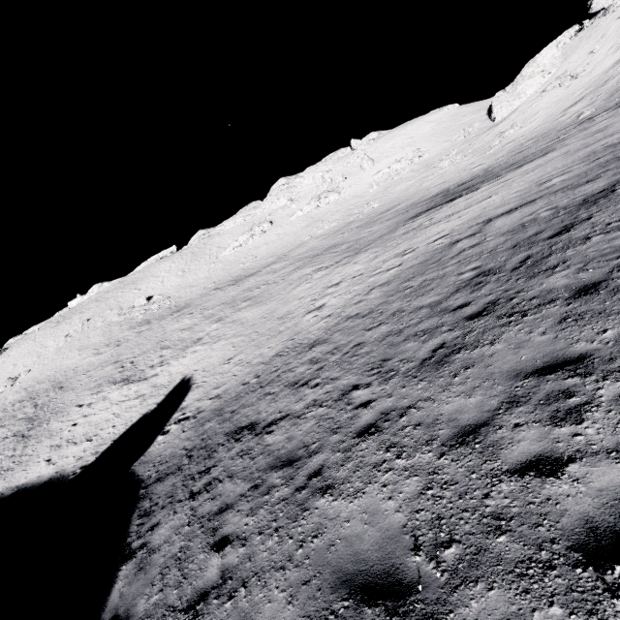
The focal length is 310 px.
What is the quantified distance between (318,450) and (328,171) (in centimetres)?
7562

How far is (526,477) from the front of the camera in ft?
12.5

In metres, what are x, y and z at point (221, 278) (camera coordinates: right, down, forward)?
(-15.93, -5.66, 55.72)

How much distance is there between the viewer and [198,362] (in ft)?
84.8

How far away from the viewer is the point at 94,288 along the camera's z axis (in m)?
73.2

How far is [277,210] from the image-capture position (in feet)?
238

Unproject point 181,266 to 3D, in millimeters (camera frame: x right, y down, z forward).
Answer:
(-27095, -9100, 65438)

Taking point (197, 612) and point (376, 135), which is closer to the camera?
point (197, 612)

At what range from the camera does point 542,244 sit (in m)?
9.34

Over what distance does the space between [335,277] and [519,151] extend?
28.4m

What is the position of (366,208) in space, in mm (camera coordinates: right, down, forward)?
(9386, -16767, 51344)

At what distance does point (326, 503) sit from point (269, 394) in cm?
770

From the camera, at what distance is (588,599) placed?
2.59 metres

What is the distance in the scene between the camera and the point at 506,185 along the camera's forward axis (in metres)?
20.0

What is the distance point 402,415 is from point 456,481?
203cm

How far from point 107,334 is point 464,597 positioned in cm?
5802

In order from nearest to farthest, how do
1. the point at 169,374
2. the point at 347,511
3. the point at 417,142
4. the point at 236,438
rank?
the point at 347,511 → the point at 236,438 → the point at 169,374 → the point at 417,142

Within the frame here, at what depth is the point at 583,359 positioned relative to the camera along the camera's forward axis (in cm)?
479

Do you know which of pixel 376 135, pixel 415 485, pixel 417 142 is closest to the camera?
pixel 415 485

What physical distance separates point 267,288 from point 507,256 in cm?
2700

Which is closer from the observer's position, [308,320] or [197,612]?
[197,612]

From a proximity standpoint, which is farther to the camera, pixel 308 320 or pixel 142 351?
pixel 142 351

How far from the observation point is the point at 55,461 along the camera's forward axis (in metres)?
21.0
